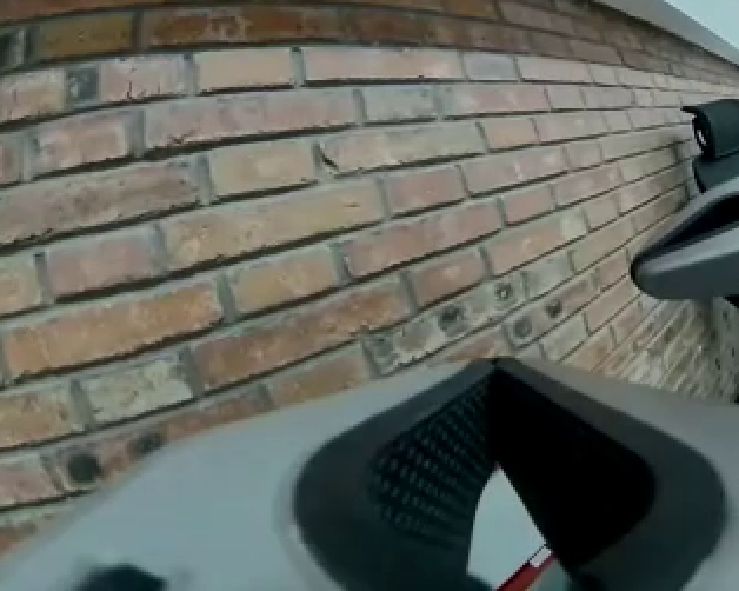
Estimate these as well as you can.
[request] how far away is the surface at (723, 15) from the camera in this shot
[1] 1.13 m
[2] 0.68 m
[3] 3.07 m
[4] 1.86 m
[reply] 2
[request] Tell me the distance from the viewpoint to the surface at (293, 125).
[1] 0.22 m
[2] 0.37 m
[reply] 2
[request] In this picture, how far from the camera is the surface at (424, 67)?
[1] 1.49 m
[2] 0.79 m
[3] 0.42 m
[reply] 3
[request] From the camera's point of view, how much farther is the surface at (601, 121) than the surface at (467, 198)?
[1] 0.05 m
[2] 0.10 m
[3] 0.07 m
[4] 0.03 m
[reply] 2
